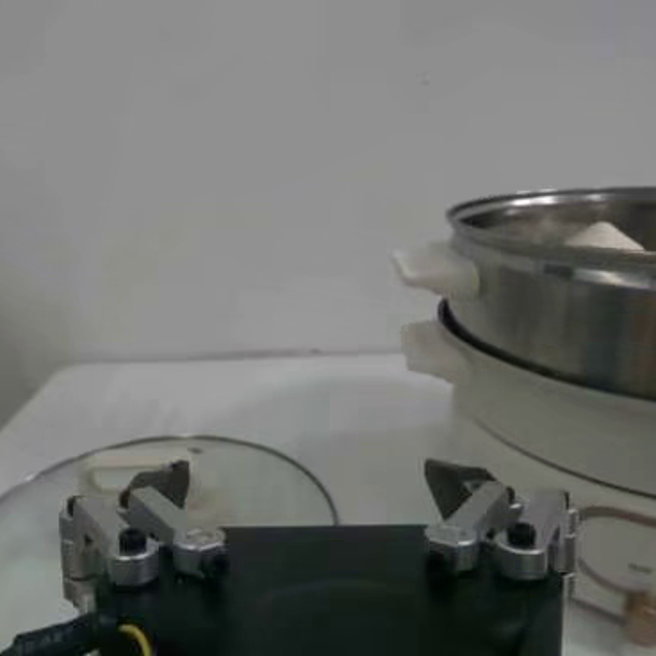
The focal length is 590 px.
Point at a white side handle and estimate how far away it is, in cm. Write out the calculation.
Location: (434, 268)
Edges: (396, 270), (476, 270)
Apparent size = 476 − 396 = 80 px
Real size ≈ 5.0 cm
Depth = focal length × real size / apparent size = 590 × 5.0 / 80 = 36.9 cm
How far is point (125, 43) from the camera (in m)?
0.649
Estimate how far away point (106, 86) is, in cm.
66.5
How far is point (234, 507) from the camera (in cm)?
46.4
